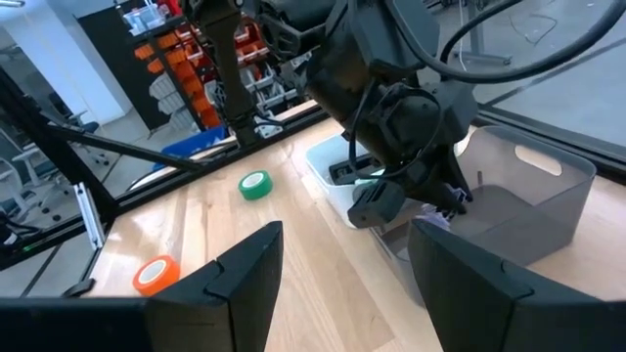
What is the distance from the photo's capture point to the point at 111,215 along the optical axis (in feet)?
2.378

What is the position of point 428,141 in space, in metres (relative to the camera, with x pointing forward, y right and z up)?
(0.270, 0.098, 0.032)

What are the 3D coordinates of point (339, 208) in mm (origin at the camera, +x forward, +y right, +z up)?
(430, 34, -41)

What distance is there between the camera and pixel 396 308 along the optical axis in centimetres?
31.8

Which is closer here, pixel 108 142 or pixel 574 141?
pixel 574 141

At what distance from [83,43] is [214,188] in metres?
4.929

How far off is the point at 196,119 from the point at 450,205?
9.133 ft

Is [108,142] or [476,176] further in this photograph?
[108,142]

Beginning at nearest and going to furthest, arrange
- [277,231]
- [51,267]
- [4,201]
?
[277,231], [51,267], [4,201]

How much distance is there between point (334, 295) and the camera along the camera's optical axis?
357mm

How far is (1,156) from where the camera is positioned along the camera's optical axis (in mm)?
3246

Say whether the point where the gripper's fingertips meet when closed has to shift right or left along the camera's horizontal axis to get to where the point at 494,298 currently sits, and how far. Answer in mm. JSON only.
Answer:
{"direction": "right", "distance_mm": 25}

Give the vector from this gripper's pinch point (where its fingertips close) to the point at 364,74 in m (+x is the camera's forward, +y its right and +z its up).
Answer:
(0.131, 0.027, 0.097)

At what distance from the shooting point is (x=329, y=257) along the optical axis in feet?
1.333

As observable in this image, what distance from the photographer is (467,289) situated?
7.2 cm

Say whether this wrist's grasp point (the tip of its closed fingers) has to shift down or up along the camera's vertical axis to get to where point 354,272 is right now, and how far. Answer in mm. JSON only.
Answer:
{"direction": "down", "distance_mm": 92}

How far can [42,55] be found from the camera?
165.26 inches

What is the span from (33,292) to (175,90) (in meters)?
1.873

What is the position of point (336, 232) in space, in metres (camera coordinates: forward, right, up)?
(0.440, 0.031, -0.074)

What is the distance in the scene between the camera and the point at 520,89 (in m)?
2.418

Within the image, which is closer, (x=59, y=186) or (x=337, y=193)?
(x=337, y=193)

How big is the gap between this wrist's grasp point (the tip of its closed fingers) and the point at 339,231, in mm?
335

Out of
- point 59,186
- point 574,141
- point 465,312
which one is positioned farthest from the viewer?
point 59,186

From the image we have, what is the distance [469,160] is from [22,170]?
14.457 feet

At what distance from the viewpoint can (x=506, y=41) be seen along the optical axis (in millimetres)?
3243

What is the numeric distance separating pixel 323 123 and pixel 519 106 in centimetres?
209.5

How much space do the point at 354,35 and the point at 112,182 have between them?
12.094 feet
